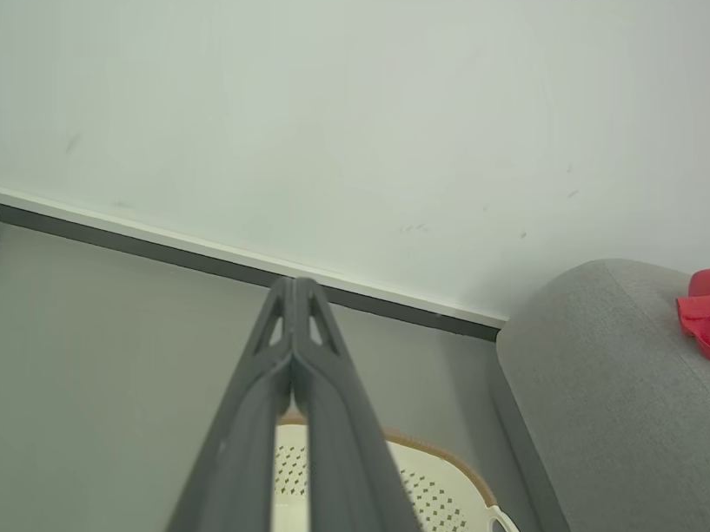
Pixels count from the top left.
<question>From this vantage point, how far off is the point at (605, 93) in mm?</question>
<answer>~646 mm</answer>
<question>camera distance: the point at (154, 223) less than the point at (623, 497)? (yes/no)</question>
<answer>no</answer>
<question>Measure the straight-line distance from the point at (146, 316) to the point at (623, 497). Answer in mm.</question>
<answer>~672 mm</answer>
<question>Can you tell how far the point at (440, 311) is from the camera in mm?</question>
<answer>~854 mm</answer>
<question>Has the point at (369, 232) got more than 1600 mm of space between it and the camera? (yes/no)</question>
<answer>no</answer>
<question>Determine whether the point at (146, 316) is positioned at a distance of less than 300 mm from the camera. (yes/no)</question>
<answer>no</answer>
